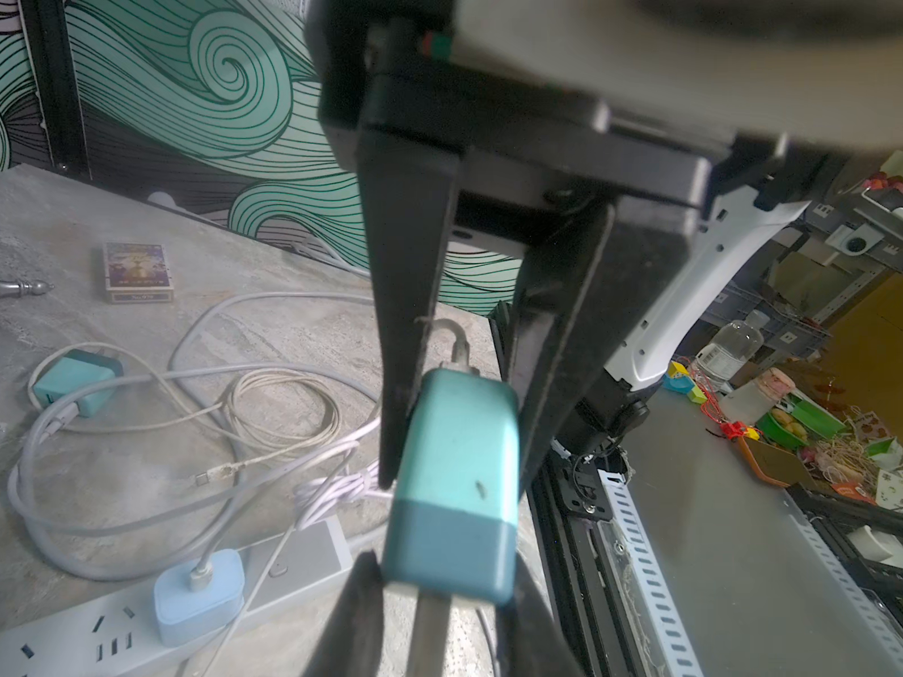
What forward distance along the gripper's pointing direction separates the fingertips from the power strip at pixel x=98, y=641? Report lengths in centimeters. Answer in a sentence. The approach-axis offset between the TCP and the power strip at pixel x=98, y=641 is 6.1 centimeters.
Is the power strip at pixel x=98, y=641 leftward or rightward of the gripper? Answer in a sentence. From the hand's current position, the power strip at pixel x=98, y=641 is to the left.
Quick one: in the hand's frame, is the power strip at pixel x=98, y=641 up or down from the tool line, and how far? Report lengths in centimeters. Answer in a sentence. The up/down offset of the power strip at pixel x=98, y=641 from the tool axis, in the tool frame, is 15.0 centimeters down.
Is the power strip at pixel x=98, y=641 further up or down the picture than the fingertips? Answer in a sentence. The power strip at pixel x=98, y=641 is further down in the picture.
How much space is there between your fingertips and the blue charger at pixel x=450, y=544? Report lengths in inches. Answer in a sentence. The distance from the fingertips to the blue charger at pixel x=450, y=544 is 0.7 inches.
